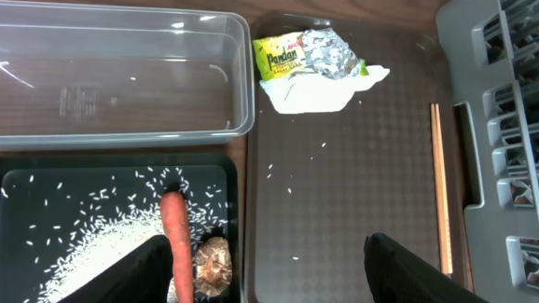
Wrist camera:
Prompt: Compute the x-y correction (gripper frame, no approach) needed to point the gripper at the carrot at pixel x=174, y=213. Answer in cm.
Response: Left by 10.3 cm, then down by 14.4 cm

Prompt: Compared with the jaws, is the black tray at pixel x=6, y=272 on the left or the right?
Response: Left

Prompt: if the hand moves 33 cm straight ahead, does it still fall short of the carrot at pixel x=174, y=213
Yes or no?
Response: No

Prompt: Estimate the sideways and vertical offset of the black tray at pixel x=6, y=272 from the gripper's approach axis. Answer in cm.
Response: Left by 27.6 cm, then down by 19.0 cm

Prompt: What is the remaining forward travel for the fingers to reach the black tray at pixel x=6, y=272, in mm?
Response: 152 mm

